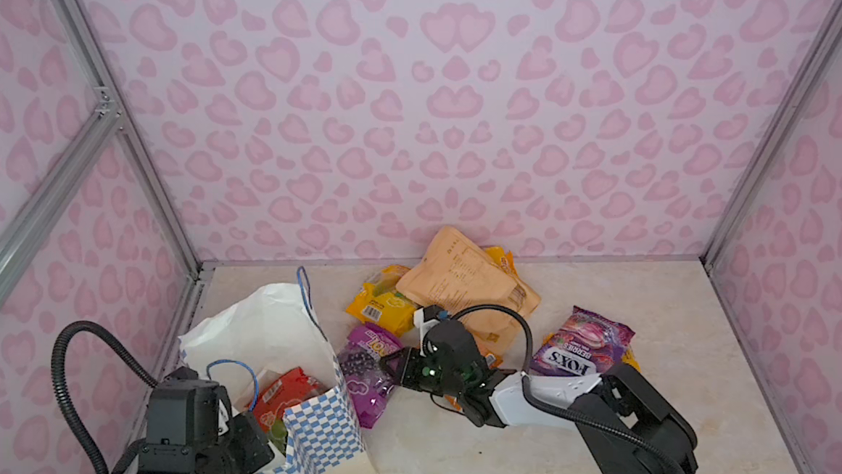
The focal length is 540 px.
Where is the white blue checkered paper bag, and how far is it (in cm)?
(324, 464), 81.2 cm
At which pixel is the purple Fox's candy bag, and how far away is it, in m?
(584, 342), 0.986 m
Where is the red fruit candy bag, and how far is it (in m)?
(274, 397), 0.929 m
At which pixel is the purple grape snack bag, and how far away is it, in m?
(370, 389), 0.923 m
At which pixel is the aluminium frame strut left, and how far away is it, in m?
(107, 105), 0.915 m
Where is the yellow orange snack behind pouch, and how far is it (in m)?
(496, 251), 1.178 m
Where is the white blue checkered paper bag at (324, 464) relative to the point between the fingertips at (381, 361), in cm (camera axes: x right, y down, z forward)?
-7.3, 13.8, -16.6
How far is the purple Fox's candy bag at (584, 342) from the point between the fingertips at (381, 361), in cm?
37.0
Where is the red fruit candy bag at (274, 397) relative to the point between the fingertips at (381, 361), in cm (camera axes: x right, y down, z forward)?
-18.0, 5.6, -5.0
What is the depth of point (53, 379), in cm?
46.5
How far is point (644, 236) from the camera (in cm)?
122.6
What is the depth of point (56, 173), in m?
0.802
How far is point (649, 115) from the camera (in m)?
1.005
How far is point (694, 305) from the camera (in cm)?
116.2
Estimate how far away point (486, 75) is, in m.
0.945
